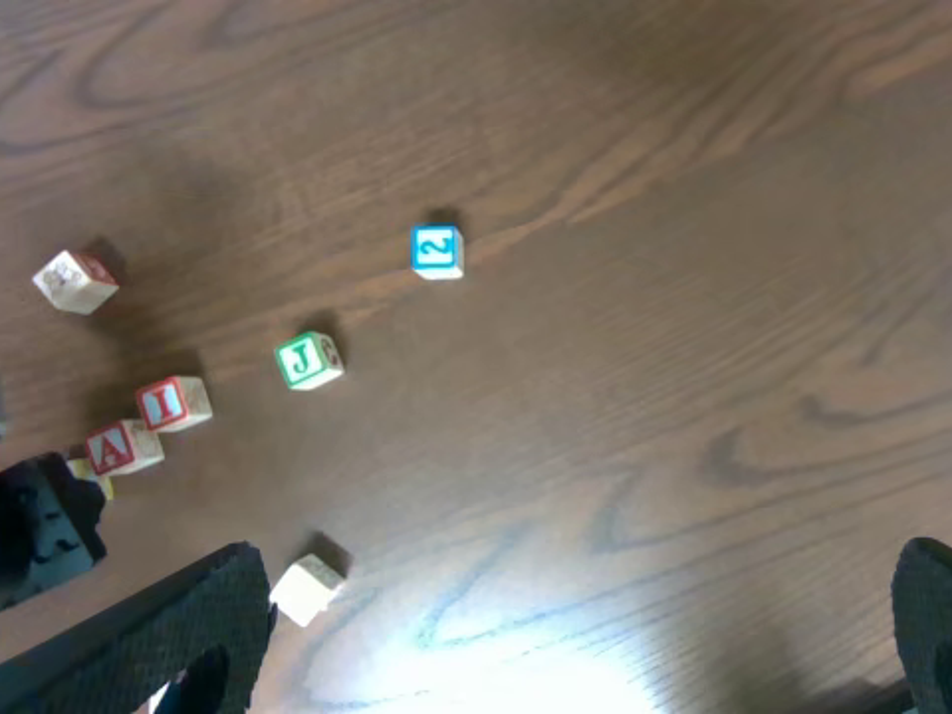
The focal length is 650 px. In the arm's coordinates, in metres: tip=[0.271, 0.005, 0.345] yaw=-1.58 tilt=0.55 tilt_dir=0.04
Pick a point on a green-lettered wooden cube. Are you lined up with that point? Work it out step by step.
Green-lettered wooden cube: pixel (310, 363)
Going straight down, the gripper lands at: (587, 464)
Error right in the image ≈ -0.185 m
Error up in the image ≈ 0.065 m
Image right, in the arm's axes = (cos(yaw), sin(yaw)) = (cos(-1.58), sin(-1.58)) = (-0.009, -1.000)
Image up, in the arm's axes = (-sin(yaw), cos(yaw)) = (1.000, -0.009)
Move = error right × image right + error up × image up = -0.185 × (-0.009, -1.000) + 0.065 × (1.000, -0.009) = (0.067, 0.184) m
Goal = tip + move = (0.271, 0.005) + (0.067, 0.184) = (0.338, 0.189) m
Distance to move = √(0.067² + 0.184²) = 0.196 m
Lined up (within 0.02 m)? 0.196 ≥ 0.02, so no
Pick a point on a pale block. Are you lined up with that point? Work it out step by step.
Pale block: pixel (125, 449)
Going straight down, the gripper lands at: (587, 464)
Error right in the image ≈ -0.308 m
Error up in the image ≈ 0.008 m
Image right, in the arm's axes = (cos(yaw), sin(yaw)) = (cos(-1.58), sin(-1.58)) = (-0.009, -1.000)
Image up, in the arm's axes = (-sin(yaw), cos(yaw)) = (1.000, -0.009)
Move = error right × image right + error up × image up = -0.308 × (-0.009, -1.000) + 0.008 × (1.000, -0.009) = (0.011, 0.308) m
Goal = tip + move = (0.271, 0.005) + (0.011, 0.308) = (0.282, 0.313) m
Distance to move = √(0.011² + 0.308²) = 0.308 m
Lined up (within 0.02 m)? 0.308 ≥ 0.02, so no
